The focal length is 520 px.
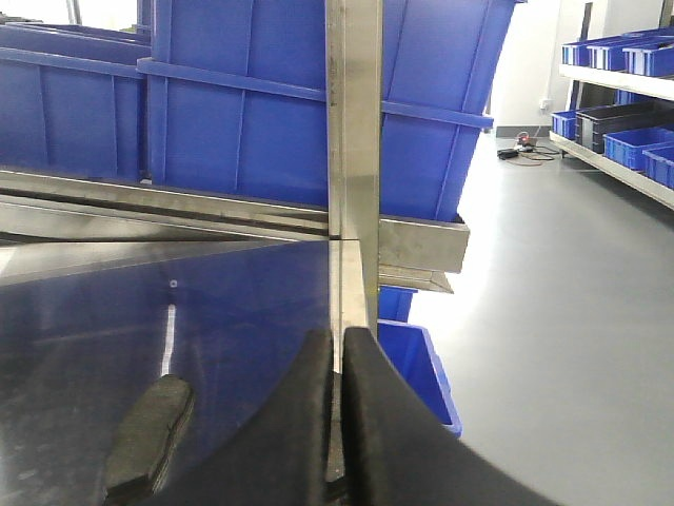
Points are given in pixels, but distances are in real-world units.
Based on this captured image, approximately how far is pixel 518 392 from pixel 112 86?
140.1cm

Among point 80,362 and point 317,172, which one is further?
point 317,172

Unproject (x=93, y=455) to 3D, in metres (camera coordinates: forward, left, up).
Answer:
(0.325, 0.150, -0.137)

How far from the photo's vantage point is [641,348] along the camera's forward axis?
5.848 feet

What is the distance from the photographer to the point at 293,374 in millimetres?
101

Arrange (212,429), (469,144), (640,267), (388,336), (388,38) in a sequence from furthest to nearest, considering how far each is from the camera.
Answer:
(640,267)
(388,336)
(469,144)
(388,38)
(212,429)

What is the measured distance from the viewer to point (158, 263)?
595 millimetres

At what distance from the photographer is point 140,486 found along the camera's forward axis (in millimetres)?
296

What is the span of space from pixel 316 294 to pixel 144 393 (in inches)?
7.95

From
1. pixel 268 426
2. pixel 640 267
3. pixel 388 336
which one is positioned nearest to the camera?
pixel 268 426

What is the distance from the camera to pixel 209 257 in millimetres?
604

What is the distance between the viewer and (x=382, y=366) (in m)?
0.10

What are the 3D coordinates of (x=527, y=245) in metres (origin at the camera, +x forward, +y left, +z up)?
(2.617, -0.961, -0.047)

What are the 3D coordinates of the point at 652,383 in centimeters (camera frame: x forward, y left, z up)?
(160.7, -97.3, -45.3)

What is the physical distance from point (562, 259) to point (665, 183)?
86.4 centimetres

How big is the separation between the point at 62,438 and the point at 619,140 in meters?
3.56

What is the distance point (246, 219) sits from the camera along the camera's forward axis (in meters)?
0.70

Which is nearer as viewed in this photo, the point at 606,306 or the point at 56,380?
the point at 56,380

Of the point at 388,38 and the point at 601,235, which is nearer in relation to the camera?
the point at 388,38

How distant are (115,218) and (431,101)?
43.1 centimetres

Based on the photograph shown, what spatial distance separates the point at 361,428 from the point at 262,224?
626 millimetres

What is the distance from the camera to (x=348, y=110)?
23.49 inches

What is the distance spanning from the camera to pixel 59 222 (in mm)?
656
